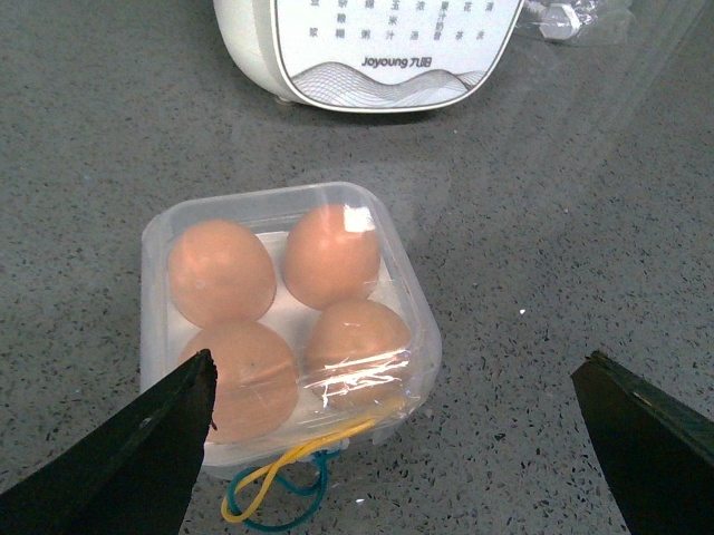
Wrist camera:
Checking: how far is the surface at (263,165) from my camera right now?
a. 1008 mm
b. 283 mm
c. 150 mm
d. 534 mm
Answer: b
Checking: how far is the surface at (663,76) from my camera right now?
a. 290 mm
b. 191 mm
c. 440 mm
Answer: c
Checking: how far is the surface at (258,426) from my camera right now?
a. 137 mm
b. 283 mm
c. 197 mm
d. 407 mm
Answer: a
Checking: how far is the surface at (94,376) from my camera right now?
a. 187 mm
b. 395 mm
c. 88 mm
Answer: a
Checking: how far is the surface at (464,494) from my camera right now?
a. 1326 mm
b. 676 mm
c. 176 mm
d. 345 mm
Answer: c
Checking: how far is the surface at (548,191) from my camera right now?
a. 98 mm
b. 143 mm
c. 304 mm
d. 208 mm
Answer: c
